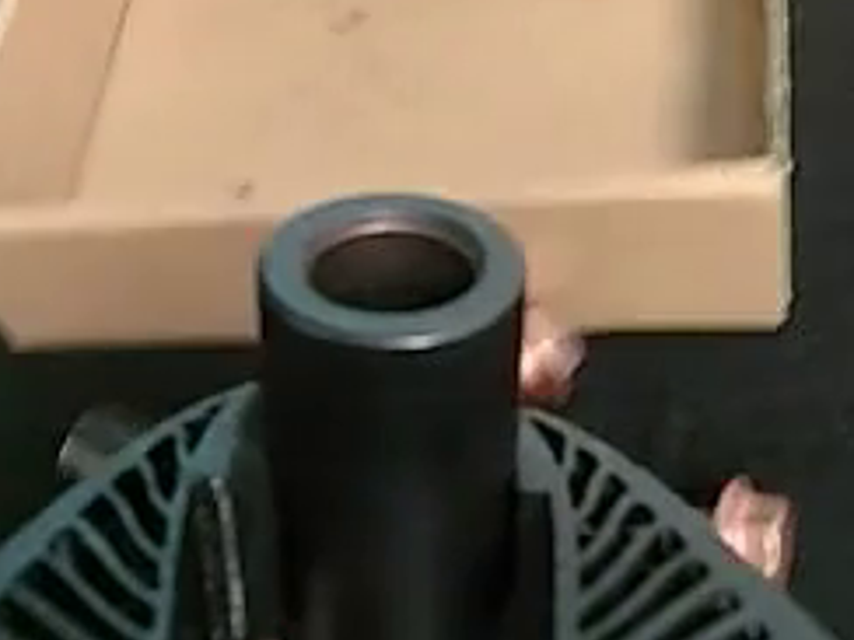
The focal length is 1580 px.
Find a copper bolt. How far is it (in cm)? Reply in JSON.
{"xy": [757, 522], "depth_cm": 26.0}
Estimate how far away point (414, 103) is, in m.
0.35
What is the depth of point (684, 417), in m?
0.29
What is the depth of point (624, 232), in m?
0.28
